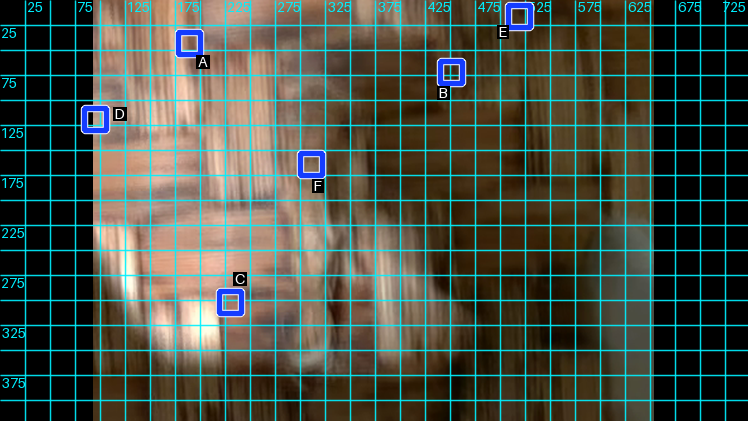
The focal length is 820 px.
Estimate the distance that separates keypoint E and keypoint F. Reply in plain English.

About 4.3 cm, straight-line.

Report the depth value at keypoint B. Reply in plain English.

14.5 cm, roughly.

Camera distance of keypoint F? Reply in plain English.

I'd say 14.3 cm.

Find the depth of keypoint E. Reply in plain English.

Close to 14.6 cm.

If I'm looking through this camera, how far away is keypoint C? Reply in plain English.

14.1 cm.

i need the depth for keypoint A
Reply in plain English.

Roughly 14.3 cm from the viewpoint.

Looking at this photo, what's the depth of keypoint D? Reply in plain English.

I'd estimate 14.2 cm.

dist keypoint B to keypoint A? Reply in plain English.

Best guess: 4.6 cm.

